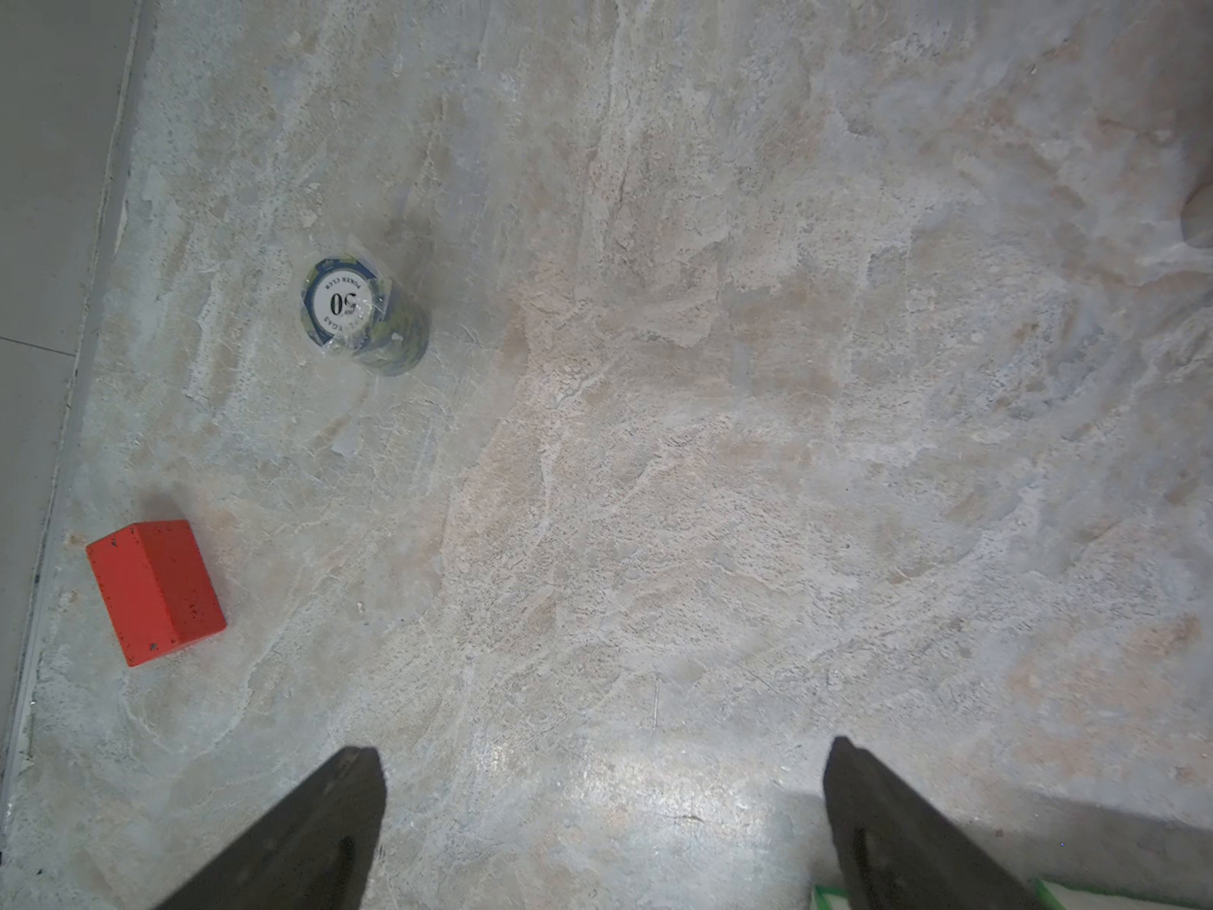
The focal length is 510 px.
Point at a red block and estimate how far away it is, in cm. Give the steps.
Position in the image: (154, 589)
Endpoints: (133, 524), (179, 649)
Span in the image = sqrt((179 - 133)^2 + (649 - 524)^2) = 133 px
Actual span: about 5.8 cm
Distance from the camera = focal length * actual span / span in the image = 510 * 5.8 / 133 = 22.2 cm
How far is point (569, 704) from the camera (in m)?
0.25
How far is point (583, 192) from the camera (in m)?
0.25
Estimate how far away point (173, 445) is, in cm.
26.3
